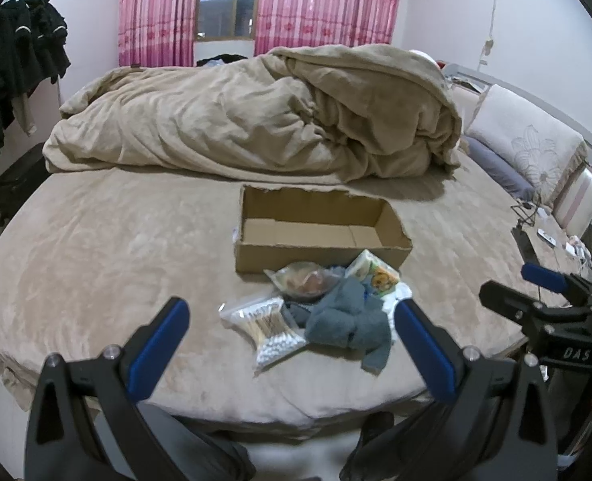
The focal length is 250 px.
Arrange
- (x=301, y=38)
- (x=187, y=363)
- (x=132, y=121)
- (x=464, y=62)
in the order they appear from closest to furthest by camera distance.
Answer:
(x=187, y=363) < (x=132, y=121) < (x=464, y=62) < (x=301, y=38)

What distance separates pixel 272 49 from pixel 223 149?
369mm

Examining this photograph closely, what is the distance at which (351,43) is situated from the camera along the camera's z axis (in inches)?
81.19

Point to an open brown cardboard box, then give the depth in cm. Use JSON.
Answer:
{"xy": [320, 228], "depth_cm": 43.7}

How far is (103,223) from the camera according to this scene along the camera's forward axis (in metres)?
0.365

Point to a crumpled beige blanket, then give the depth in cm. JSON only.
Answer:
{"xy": [251, 116], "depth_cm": 45.4}

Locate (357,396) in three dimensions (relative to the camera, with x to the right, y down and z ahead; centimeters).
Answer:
(7.8, 19.7, 26.0)

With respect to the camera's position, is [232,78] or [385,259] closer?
[385,259]

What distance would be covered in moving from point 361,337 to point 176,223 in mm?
348

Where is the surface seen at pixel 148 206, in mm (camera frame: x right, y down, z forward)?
(-290, -65, 420)

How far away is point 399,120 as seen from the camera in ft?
1.434

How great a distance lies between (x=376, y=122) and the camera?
0.454 meters

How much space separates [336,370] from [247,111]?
49.1 cm

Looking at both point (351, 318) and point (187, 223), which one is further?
point (187, 223)

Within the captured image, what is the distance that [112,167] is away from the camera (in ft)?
1.655

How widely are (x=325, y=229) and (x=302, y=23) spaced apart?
2.681m

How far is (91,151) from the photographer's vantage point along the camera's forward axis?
458 millimetres

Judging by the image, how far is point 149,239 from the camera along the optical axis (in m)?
0.362

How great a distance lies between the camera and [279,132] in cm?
47.1

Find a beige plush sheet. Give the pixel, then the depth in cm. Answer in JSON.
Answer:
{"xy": [104, 253], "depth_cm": 31.7}
